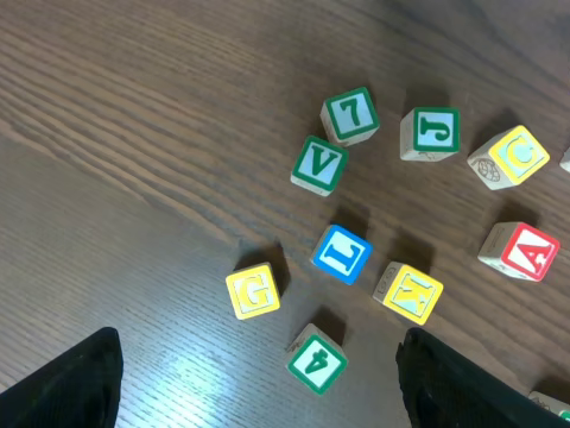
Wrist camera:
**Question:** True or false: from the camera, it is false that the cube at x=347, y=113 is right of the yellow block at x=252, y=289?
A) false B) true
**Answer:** A

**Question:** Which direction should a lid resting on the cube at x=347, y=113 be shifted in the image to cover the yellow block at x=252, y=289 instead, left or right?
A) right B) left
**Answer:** B

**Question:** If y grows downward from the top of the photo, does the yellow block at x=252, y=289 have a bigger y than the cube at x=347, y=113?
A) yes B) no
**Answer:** A

